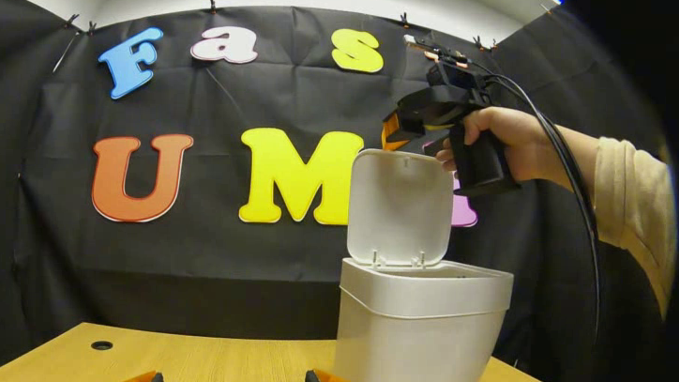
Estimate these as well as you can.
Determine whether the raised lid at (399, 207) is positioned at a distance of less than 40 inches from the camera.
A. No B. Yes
B.
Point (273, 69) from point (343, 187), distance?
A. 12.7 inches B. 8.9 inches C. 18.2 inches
C.
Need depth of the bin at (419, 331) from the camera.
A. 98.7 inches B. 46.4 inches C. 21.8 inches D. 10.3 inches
D.
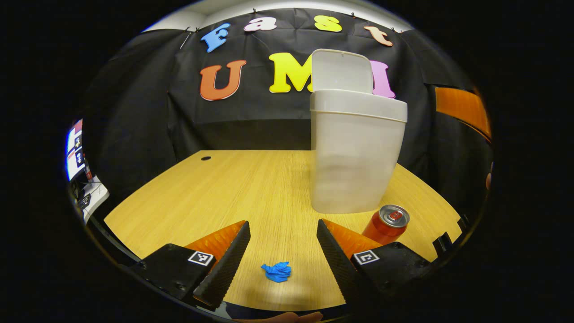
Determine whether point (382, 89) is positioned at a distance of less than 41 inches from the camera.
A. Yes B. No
A.
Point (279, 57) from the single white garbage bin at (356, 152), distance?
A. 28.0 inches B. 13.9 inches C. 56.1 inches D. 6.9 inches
A.
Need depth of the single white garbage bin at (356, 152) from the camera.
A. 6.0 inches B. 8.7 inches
B.
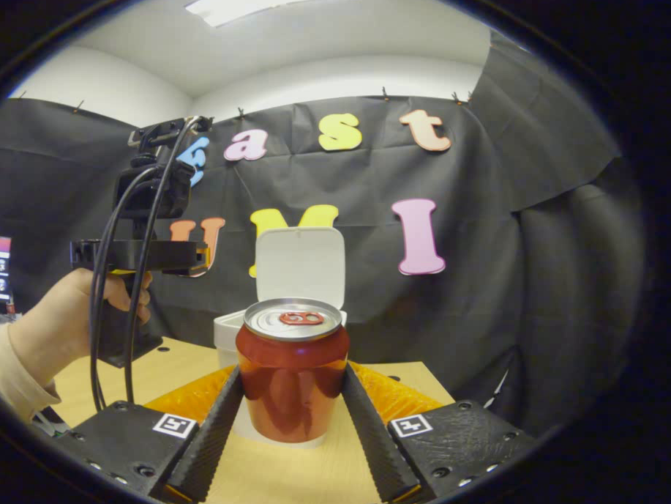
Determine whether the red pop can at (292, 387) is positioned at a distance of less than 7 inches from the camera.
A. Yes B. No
A.
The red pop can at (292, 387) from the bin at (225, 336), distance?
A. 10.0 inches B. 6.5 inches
A.
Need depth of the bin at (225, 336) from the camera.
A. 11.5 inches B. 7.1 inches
A.
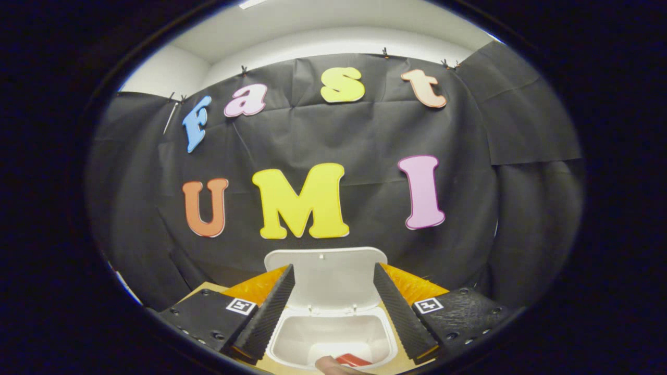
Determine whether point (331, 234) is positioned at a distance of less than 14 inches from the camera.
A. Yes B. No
B.
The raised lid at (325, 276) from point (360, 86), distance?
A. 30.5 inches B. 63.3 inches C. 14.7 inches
A.
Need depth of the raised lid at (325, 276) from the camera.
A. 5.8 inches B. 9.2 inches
B.
